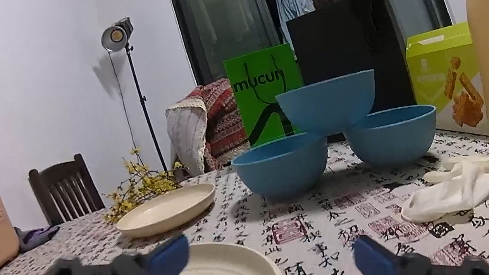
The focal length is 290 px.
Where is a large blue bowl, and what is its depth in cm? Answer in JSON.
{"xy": [324, 108], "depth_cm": 36.4}
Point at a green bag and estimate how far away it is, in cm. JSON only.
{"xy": [259, 75], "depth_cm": 69.5}
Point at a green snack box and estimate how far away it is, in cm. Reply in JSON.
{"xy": [442, 64], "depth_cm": 44.4}
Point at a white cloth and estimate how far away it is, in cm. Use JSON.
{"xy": [464, 181], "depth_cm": 25.1}
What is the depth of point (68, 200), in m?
1.09
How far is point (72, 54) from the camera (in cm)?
139.2
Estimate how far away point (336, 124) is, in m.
0.38
